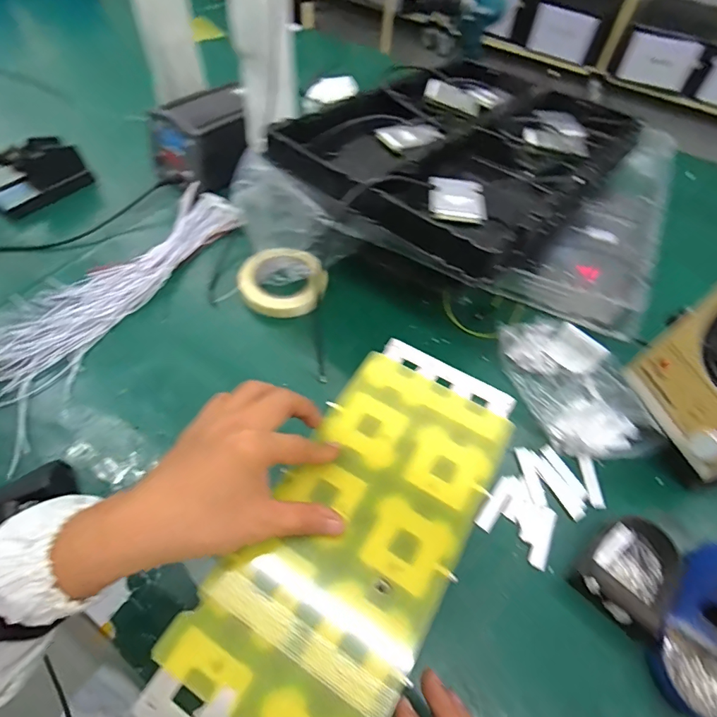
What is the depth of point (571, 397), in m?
0.533
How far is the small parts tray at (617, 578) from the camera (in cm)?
44.2
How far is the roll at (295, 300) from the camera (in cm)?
62.8
